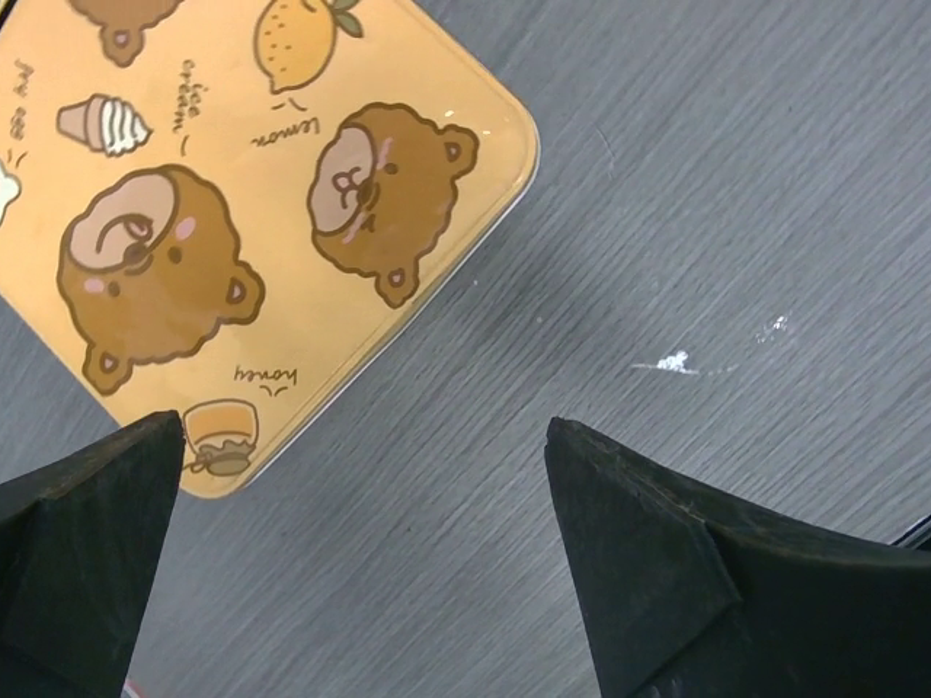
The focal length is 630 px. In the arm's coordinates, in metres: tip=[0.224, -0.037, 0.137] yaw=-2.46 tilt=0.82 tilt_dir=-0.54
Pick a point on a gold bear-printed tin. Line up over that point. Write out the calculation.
Gold bear-printed tin: at (226, 170)
Going straight down, the gripper lands at: (467, 362)
Gap right in the picture ≈ -0.072 m
Gap up in the picture ≈ 0.073 m
Picture right, in the arm's axes = (cos(yaw), sin(yaw)) = (cos(-2.46), sin(-2.46)) = (-0.777, -0.630)
Picture up, in the arm's axes = (-sin(yaw), cos(yaw)) = (0.630, -0.777)
Move = gap right × picture right + gap up × picture up = -0.072 × (-0.777, -0.630) + 0.073 × (0.630, -0.777) = (0.102, -0.011) m
New position = tip + move = (0.224, -0.037) + (0.102, -0.011) = (0.326, -0.048) m
Distance to move = √(0.102² + (-0.011)²) = 0.103 m
Lined up already (within 0.02 m)? 0.103 ≥ 0.02, so no
